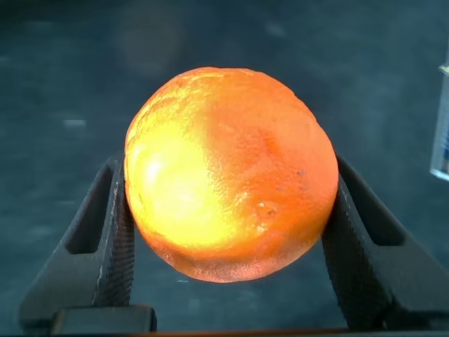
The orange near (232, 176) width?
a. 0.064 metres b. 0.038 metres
a

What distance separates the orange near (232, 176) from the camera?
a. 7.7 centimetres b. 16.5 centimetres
a

